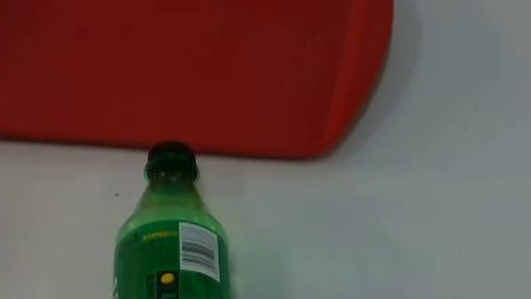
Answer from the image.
<question>How wide do my fingers need to spread to hold the black cap seen at [169, 160]?</question>
<answer>The span of the black cap seen at [169, 160] from edge to edge is 2.8 cm.</answer>
<question>Is it the red tray seen at [223, 44] or the black cap seen at [169, 160] that's farther from the camera?</question>
<answer>Measured from the camera, the farther of the red tray seen at [223, 44] and the black cap seen at [169, 160] is the red tray.</answer>
